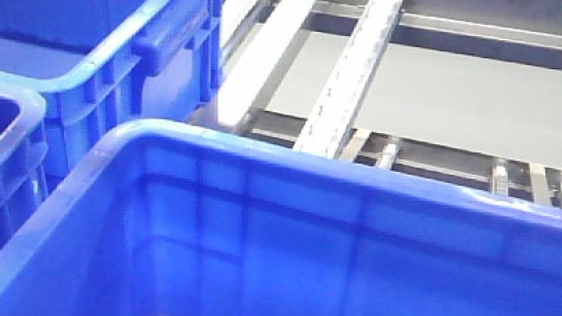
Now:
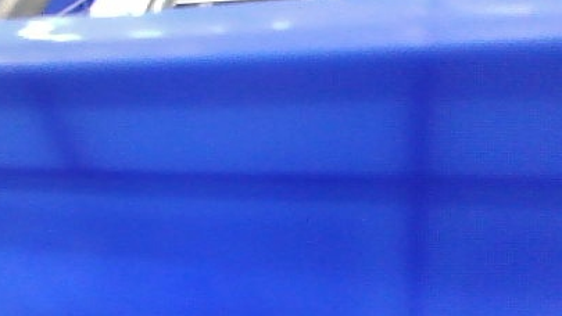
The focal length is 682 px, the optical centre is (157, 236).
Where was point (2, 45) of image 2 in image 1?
[493, 203]
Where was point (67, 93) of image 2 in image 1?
[511, 227]
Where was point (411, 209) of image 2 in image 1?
out of view
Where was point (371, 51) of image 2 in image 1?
out of view
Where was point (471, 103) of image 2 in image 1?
out of view
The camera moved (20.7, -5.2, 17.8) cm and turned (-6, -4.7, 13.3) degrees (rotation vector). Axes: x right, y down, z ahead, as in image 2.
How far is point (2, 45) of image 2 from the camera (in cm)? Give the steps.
Match in image 1: (493, 203)
Lens distortion: small
Without the rotation = (493, 203) rotated by (6, 4.7, -13.3) degrees = (545, 40)
Disparity in x = 545 - 2 = 543 px
Pixels from centre = 545 - 157 = 388 px
Depth = (focal length * move right - pixels from centre * move ahead) / disparity = (682 * 20.7 - 388 * 17.8) / 543 = (14117.4 - 6906.4) / 543 = 7211 / 543 = 13.3 cm
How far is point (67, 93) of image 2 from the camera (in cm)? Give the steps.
Match in image 1: (511, 227)
Lens distortion: small
Without the rotation = (511, 227) rotated by (6, 4.7, -13.3) degrees = (569, 60)
Disparity in x = 569 - 67 = 502 px
Pixels from centre = 569 - 157 = 412 px
Depth = (focal length * move right - pixels from centre * move ahead) / disparity = (682 * 20.7 - 412 * 17.8) / 502 = (14117.4 - 7333.6) / 502 = 6783.8 / 502 = 13.5 cm
